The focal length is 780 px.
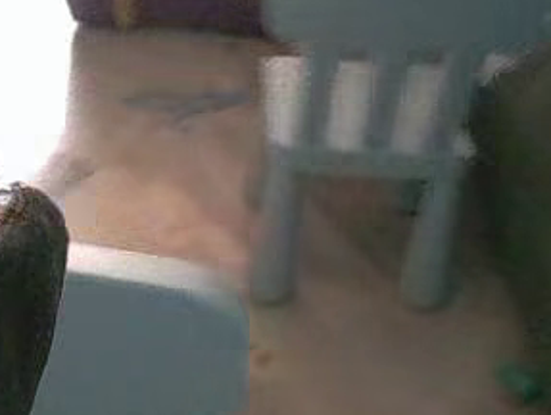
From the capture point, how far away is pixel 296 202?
1.16 metres

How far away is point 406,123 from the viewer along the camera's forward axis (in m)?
1.09

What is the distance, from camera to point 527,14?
3.140ft

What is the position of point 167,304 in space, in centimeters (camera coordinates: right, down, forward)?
(-4.8, 4.3, 34.4)

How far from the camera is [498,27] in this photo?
0.97 metres

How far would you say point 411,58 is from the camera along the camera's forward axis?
0.99 metres

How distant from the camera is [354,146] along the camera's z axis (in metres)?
1.09

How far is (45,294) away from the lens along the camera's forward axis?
9.3cm

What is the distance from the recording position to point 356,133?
1.10 metres

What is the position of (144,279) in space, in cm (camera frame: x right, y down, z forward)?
(-5.8, 3.2, 34.1)

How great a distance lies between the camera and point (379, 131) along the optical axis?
1.08 metres

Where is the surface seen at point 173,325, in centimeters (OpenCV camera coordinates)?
(-4.6, 5.3, 34.8)
